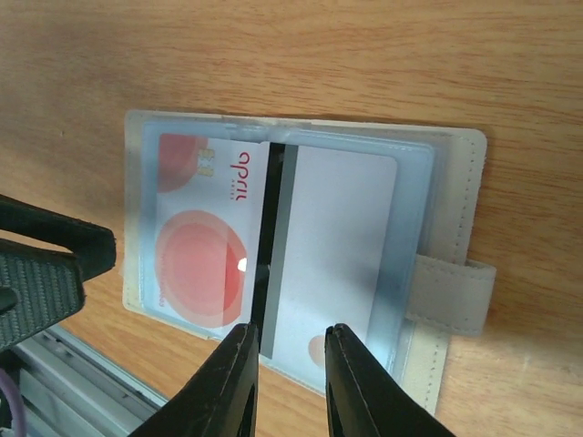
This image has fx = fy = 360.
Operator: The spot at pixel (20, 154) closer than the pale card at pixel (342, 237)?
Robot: no
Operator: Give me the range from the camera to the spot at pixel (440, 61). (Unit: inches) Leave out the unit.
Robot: 4.5
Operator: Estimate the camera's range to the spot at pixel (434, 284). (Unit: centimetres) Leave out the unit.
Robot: 11.3
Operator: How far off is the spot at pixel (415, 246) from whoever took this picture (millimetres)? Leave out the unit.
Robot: 112
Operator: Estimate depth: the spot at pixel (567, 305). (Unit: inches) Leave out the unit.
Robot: 4.1
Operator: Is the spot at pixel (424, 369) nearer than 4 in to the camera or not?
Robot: no
